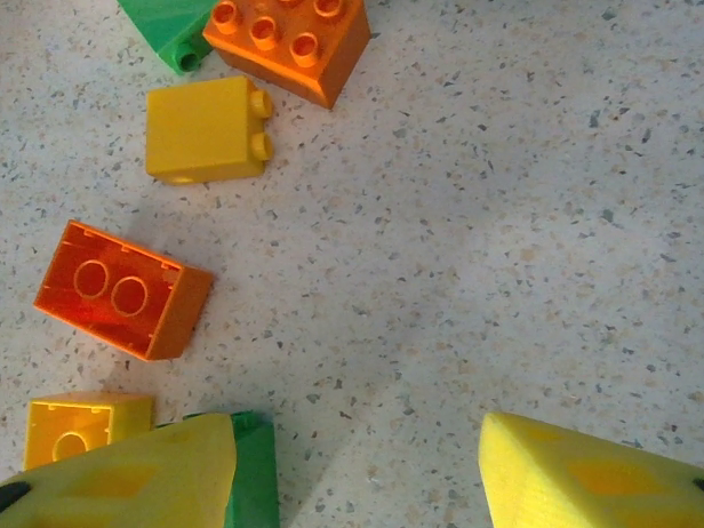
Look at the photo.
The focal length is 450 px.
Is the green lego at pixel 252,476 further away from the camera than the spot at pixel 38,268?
Nope.
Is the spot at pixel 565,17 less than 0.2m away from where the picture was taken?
Yep.
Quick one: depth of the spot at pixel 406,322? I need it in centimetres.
Roughly 14.6cm.
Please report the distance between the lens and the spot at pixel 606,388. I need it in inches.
Roughly 5.2in.
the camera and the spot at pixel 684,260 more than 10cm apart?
Yep.
